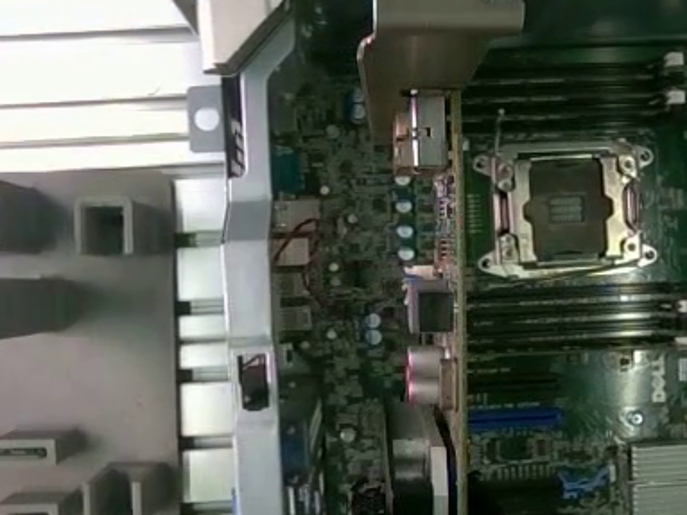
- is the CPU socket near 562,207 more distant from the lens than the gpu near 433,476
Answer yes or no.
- Yes.
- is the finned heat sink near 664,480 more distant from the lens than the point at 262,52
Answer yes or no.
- Yes.
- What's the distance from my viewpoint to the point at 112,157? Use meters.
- 0.425 m.
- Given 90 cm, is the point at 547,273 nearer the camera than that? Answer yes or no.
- Yes.
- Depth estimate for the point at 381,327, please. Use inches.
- 15.6 in.
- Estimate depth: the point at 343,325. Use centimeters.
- 39.7 cm.
